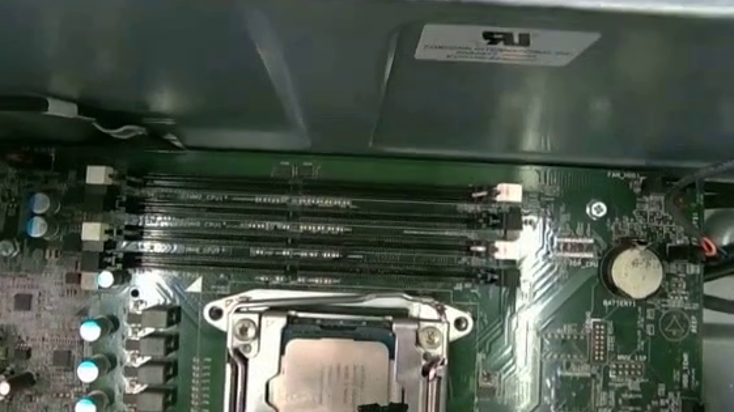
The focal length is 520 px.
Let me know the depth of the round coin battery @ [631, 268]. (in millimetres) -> About 198 millimetres.
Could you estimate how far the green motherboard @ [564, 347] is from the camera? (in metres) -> About 0.20 metres.
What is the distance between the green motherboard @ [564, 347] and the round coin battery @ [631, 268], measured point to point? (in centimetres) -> About 4 centimetres.
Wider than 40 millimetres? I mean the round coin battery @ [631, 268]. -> No.
